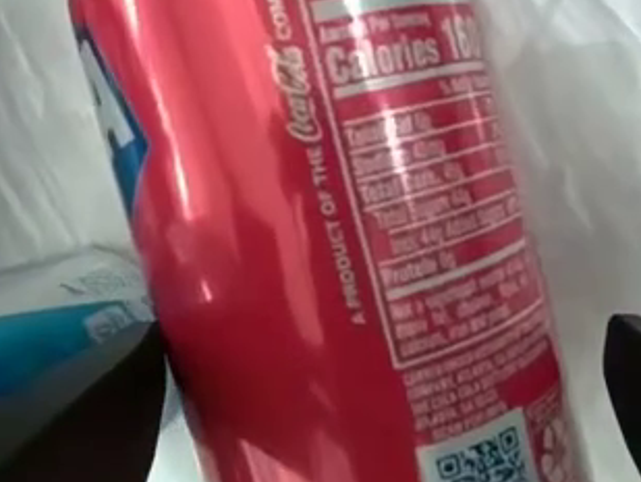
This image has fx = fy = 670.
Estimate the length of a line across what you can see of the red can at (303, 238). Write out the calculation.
True span ≈ 5.6 cm
Endpoints: (147, 276), (518, 188)
Span in pixels = √((518 − 147)² + (276 − 188)²) = 381 px
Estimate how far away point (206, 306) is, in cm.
9.2
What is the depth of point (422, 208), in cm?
9.0
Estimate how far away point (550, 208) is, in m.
0.143
